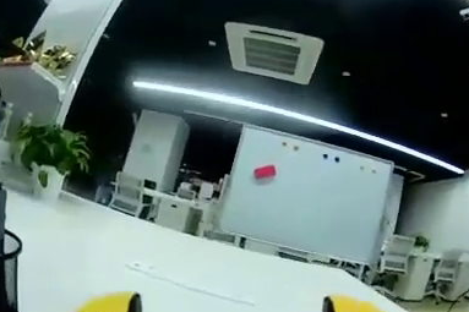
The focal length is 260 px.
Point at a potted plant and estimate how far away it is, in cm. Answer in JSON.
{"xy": [55, 152], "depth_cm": 80.2}
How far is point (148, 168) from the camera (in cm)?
537.1
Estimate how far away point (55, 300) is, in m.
0.265
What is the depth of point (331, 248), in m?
1.257
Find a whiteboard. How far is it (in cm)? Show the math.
Pixel: (322, 204)
Edge pixels: (295, 247), (321, 144)
Size in the image = √((321 − 295)² + (247 − 144)²) = 106 px
Physical size ≈ 57.2 cm
Depth = focal length × physical size / size in the image = 260 × 57.2 / 106 = 140.3 cm
